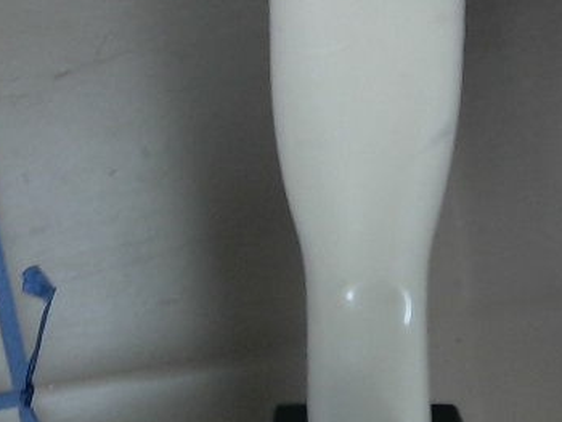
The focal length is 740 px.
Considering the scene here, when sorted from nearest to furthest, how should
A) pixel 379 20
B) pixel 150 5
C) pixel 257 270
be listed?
pixel 379 20 → pixel 150 5 → pixel 257 270

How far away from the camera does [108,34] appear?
1.240 feet

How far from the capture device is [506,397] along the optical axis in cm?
42.8

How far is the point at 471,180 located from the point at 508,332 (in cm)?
9.2

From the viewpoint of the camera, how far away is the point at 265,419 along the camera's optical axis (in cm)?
42.6

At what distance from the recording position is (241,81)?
0.39 meters

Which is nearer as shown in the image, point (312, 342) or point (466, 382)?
point (312, 342)

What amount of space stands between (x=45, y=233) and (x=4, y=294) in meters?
0.04

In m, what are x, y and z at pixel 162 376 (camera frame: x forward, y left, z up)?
(0.418, 0.065, -0.091)

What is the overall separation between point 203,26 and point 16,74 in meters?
0.10

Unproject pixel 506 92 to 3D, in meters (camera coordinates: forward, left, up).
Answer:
(0.390, -0.120, 0.063)

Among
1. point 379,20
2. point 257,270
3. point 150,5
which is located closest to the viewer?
point 379,20

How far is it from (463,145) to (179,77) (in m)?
0.15

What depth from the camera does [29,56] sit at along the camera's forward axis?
0.38 meters

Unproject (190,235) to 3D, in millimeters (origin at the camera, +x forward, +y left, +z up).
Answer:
(402, 48, -13)

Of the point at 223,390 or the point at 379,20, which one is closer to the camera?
the point at 379,20

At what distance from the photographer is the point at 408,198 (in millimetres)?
144

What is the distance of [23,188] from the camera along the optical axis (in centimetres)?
39.4

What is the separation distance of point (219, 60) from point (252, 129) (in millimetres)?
39

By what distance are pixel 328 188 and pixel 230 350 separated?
287mm

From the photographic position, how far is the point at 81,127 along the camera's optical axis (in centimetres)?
38.8

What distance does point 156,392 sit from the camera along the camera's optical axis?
16.55 inches

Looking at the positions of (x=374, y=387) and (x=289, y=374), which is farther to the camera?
(x=289, y=374)
